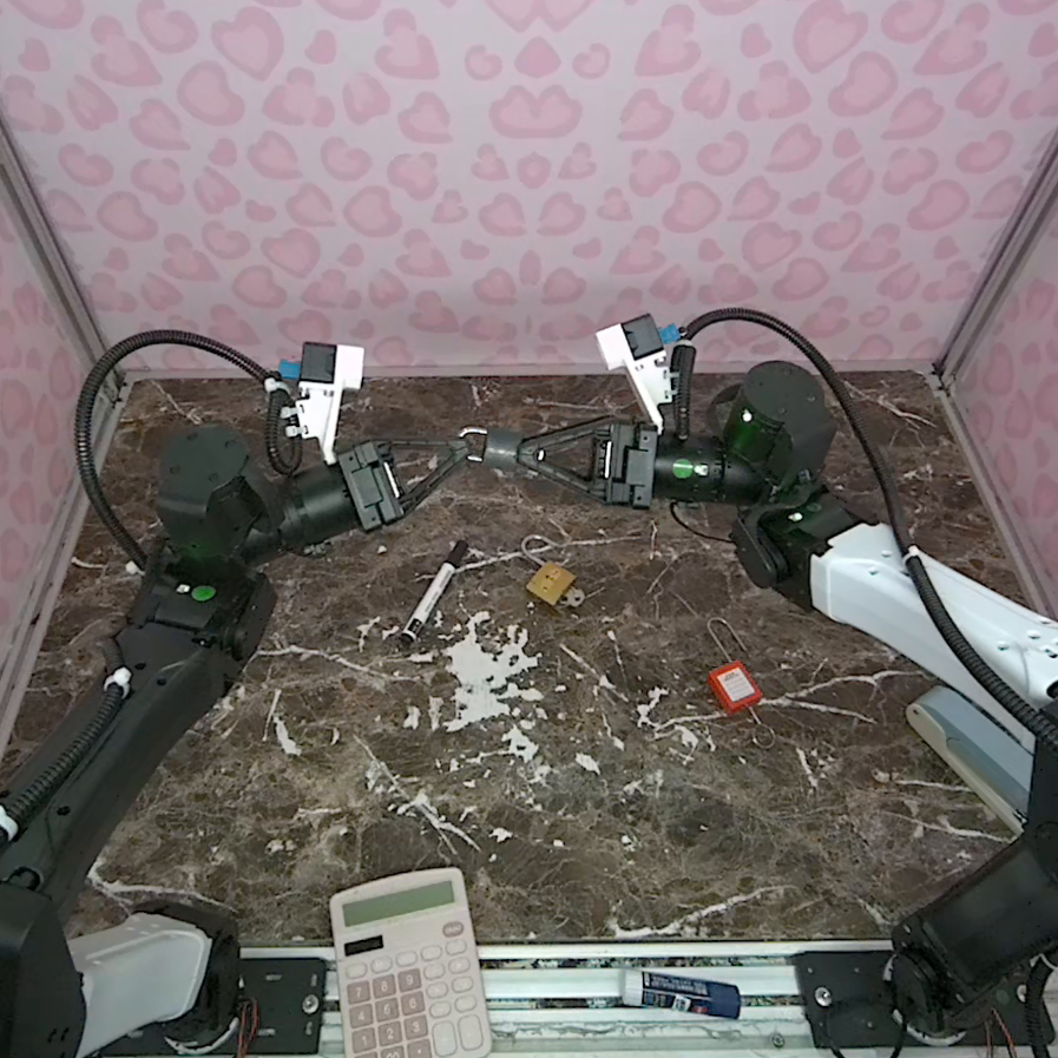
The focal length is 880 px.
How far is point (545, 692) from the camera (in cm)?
93.2
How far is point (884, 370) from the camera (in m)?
1.238
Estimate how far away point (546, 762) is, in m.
0.887
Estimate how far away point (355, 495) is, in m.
0.622
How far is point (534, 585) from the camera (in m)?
1.003
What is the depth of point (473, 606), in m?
0.997
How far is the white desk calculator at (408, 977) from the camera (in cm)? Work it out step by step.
Actual size ~ 11.8 cm
Edges: (338, 988), (478, 966)
Apparent size = sqrt((478 - 338)**2 + (988 - 966)**2) = 142 px
Depth = focal length * actual size / apparent size = 880 * 11.8 / 142 = 73.1 cm
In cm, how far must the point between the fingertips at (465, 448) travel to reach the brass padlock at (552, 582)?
35.9
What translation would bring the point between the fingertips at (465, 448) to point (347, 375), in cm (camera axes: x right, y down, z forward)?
-8.7, -5.5, -3.2
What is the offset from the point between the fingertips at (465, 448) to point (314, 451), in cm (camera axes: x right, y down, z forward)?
-11.1, 0.2, -3.7
